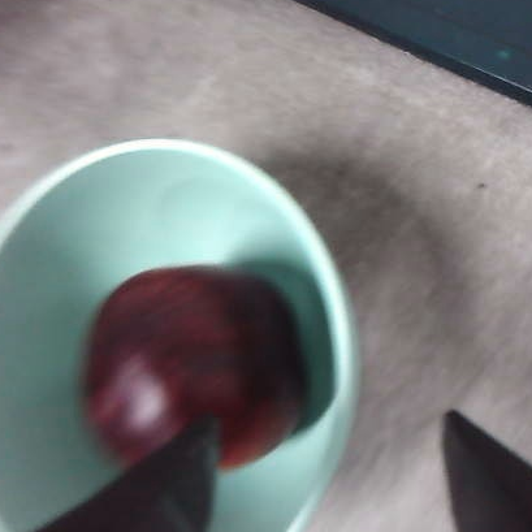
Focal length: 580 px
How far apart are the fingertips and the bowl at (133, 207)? Around 0.098 metres, I'd say.
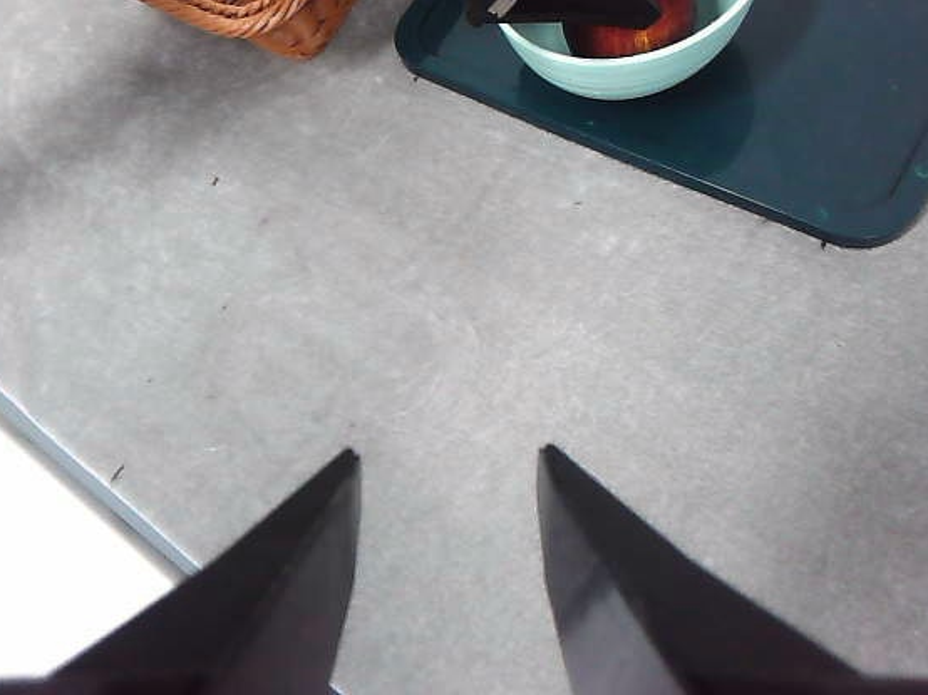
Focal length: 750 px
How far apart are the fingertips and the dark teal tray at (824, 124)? Around 0.279 metres, I'd say.
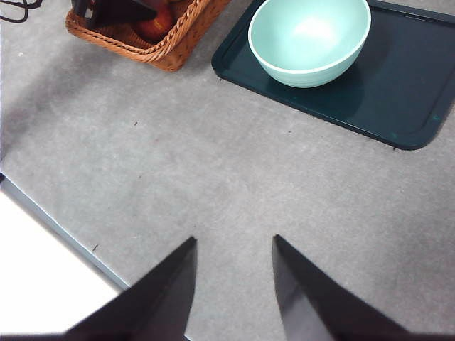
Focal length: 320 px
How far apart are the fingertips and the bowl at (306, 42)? Around 0.324 metres, I'd say.
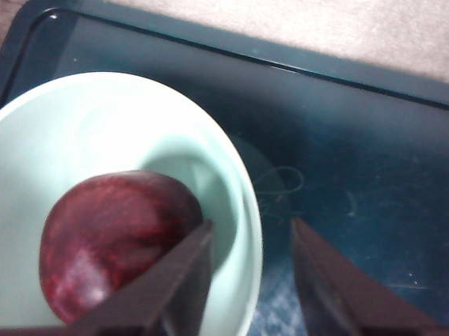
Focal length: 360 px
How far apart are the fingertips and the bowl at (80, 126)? Around 0.086 metres, I'd say.
